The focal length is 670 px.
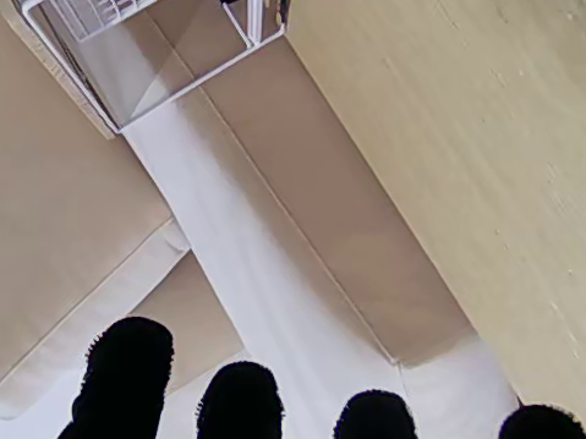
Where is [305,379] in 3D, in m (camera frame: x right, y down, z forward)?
(0.007, 0.129, 0.553)

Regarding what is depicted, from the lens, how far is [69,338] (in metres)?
0.545

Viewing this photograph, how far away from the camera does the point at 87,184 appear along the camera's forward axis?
0.562 m

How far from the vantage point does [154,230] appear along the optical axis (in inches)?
22.37

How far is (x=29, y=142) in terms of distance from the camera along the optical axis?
557 millimetres

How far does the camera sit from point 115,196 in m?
0.565

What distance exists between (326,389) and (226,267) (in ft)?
0.409

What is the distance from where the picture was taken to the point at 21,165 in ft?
1.809

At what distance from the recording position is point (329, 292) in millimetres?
564

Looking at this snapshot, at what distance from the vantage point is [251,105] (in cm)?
55.9

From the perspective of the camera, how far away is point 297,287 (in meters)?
0.560

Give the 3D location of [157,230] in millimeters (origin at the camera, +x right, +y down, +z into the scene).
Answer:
(-118, 9, 569)

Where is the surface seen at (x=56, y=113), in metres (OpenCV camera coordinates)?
(-0.209, -0.096, 0.568)
